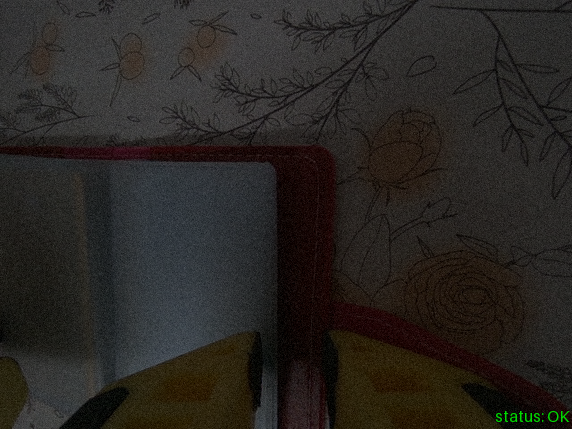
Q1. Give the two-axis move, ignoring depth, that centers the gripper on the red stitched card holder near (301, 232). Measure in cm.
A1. right by 0.2 cm; up by 2.7 cm

